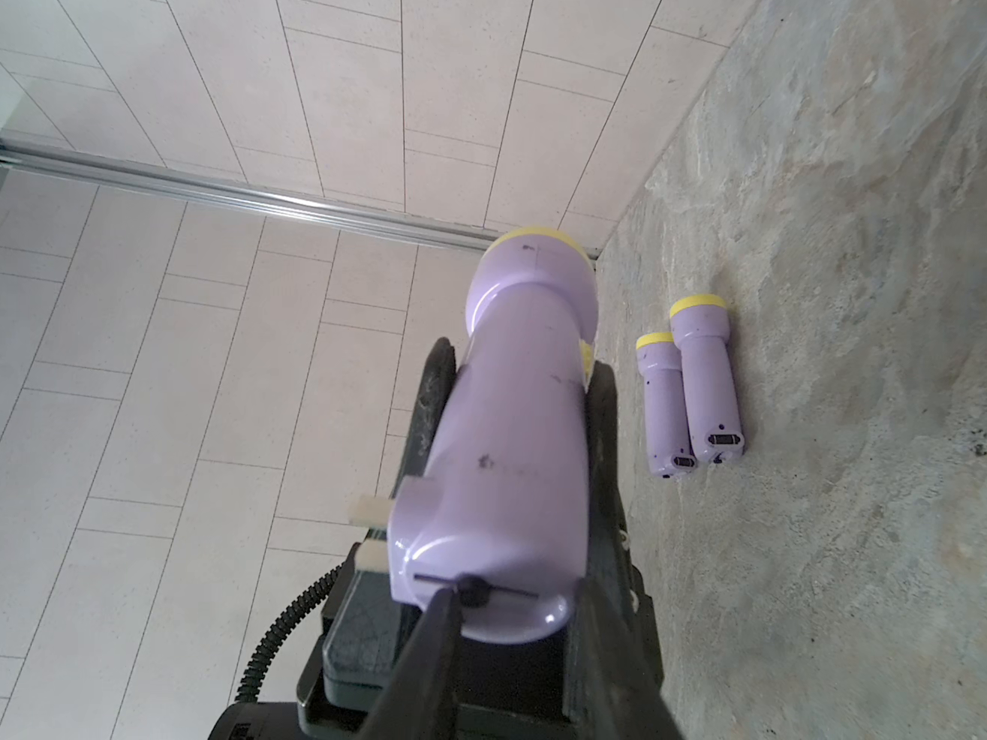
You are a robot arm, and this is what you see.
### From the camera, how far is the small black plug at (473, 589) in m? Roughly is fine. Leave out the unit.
0.10

